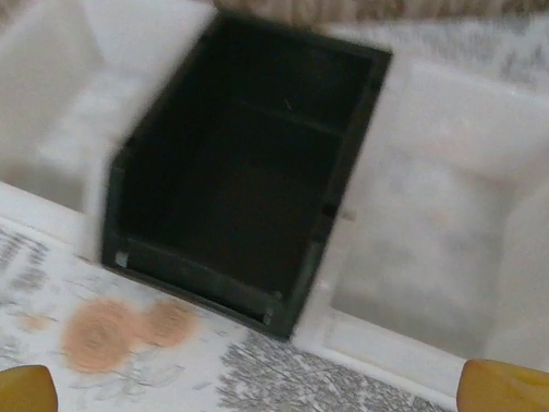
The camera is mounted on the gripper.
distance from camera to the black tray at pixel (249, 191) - 301 millimetres
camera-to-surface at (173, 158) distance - 270 millimetres
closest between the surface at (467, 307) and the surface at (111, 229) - the surface at (111, 229)
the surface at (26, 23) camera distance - 278 millimetres
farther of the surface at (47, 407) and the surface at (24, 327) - the surface at (24, 327)
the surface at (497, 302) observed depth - 271 millimetres
